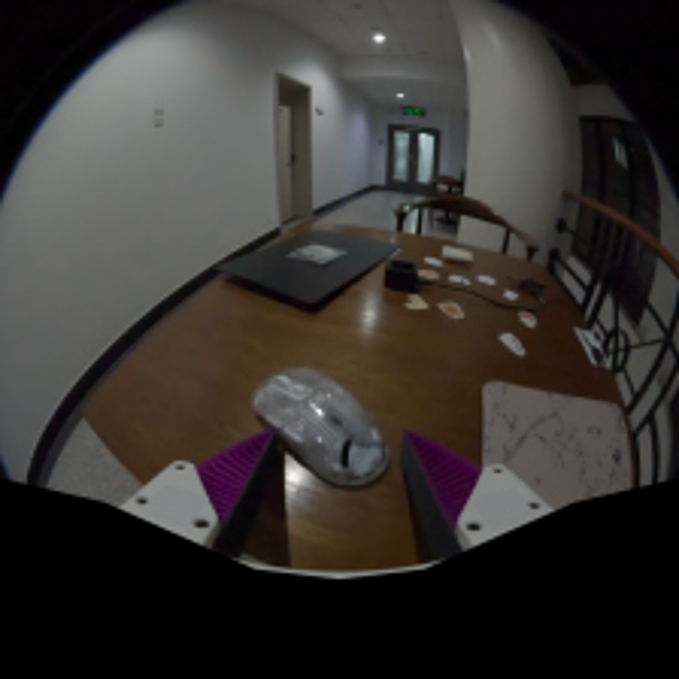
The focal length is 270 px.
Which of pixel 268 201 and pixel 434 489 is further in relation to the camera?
pixel 268 201

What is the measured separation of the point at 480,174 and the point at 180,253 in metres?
2.183

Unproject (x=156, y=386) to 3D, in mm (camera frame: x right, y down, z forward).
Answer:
(-207, 54, 242)

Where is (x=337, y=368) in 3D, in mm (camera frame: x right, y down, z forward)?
(-2, 31, 273)

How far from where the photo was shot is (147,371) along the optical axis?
10.20 inches

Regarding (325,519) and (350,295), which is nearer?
(325,519)

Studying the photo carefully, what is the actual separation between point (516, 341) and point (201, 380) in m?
0.398

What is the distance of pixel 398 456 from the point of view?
195 millimetres

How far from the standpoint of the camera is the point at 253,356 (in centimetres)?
28.6

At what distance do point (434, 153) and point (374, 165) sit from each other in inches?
63.19

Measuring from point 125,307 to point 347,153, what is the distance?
4.576m

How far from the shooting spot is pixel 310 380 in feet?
0.722

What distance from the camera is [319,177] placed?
3.506 metres

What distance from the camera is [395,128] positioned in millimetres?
4859

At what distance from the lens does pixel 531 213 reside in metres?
1.049

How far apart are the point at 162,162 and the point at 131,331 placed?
3.974 ft

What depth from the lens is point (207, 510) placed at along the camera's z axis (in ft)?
0.231

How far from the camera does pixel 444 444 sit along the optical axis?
201mm

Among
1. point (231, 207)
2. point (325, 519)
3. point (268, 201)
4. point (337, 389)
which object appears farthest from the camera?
point (268, 201)

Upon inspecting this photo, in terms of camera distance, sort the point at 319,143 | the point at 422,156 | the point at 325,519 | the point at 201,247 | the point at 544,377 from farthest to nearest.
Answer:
1. the point at 422,156
2. the point at 319,143
3. the point at 201,247
4. the point at 544,377
5. the point at 325,519

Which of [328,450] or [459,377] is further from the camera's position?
[459,377]

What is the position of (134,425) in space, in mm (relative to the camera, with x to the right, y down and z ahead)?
(-211, 90, 198)

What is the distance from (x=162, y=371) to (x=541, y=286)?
27.09 inches
